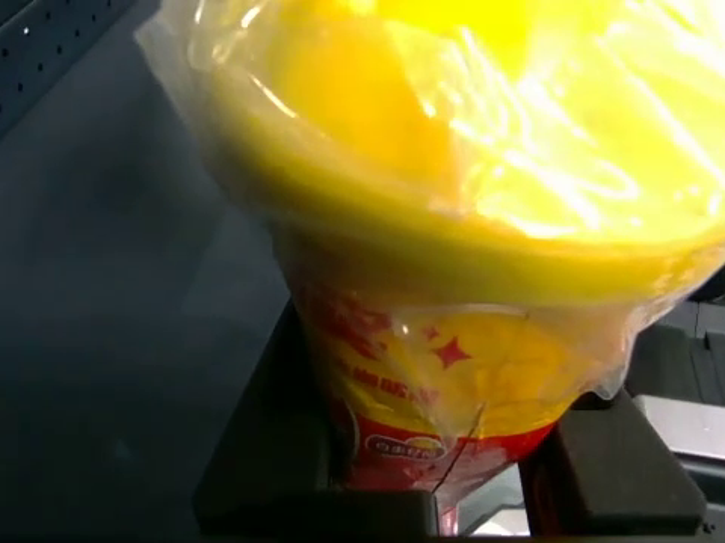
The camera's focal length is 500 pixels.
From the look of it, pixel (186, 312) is 25.2 centimeters from the camera.
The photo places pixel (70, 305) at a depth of 24.5 centimeters.
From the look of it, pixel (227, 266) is 26.9 centimeters from the camera.
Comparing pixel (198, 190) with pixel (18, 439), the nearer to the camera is pixel (18, 439).
